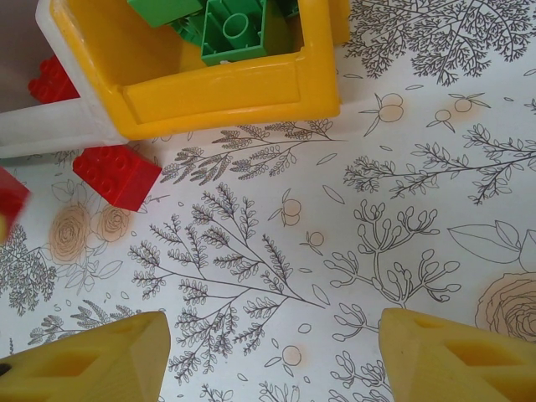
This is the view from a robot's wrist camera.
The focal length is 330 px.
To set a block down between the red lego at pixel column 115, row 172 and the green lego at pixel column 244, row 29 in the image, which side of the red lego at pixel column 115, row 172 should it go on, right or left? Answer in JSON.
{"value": "right"}

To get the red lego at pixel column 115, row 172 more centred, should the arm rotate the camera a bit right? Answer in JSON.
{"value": "no"}

